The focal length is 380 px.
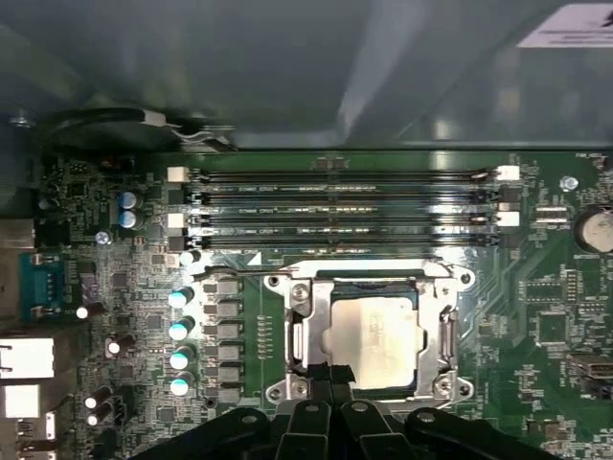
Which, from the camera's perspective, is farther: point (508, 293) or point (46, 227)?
point (508, 293)

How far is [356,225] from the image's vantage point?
0.185 metres

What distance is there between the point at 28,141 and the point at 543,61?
16.8 cm

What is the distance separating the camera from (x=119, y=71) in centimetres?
10.0

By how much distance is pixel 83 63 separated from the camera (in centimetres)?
9.4

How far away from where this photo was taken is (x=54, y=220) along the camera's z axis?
174mm

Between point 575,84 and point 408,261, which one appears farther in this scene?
point 408,261

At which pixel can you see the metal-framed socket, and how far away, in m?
(300, 331), 0.181 m

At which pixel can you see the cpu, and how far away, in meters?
(375,343), 0.180 meters

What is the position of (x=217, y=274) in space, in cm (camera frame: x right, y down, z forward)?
(-4.3, 2.0, 18.6)

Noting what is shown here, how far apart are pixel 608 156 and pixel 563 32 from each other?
15.0cm

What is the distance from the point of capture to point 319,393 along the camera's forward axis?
13.4 cm

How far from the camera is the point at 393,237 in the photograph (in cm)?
18.6

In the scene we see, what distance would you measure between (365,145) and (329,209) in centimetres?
3.5

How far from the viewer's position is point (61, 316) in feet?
0.597

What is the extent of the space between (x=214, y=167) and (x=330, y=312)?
0.090 metres

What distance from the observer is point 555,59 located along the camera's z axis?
0.295ft

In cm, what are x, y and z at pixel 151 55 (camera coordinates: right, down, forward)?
(-3.8, -4.4, 9.1)

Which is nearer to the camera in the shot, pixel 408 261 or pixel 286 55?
pixel 286 55
